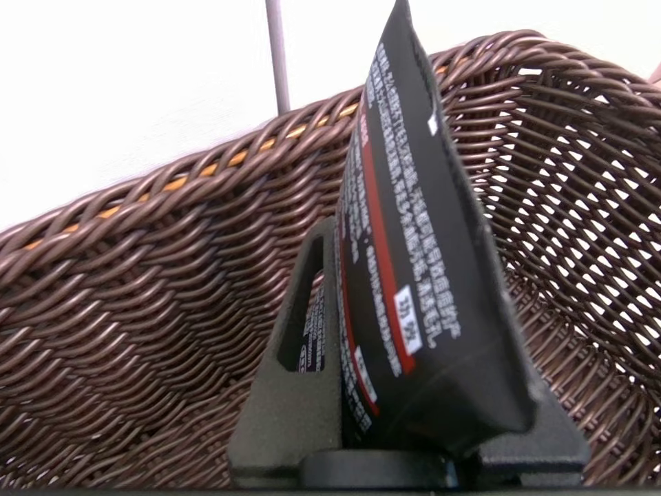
> From the camera, how far is the spot at <617, 171>? Round it.
roughly 17 centimetres
> Does the spot at <18, 105> fall at a range of less than 20 centimetres from the camera? Write 1 for yes and 0 for no.
1
> If you measured straight from the spot at <617, 171> to the spot at <468, 55> with a ruler, what would you get? Round it.
roughly 7 centimetres
> Depth of the spot at <465, 87> from the viewer? Round it.
roughly 17 centimetres
> Which is nearest the camera out of the spot at <3, 103> and the spot at <468, 55>?
the spot at <3, 103>
> Camera-to-spot at <169, 375> range? Round it.
roughly 17 centimetres
> Depth reading at the spot at <586, 355>? Round it.
roughly 20 centimetres
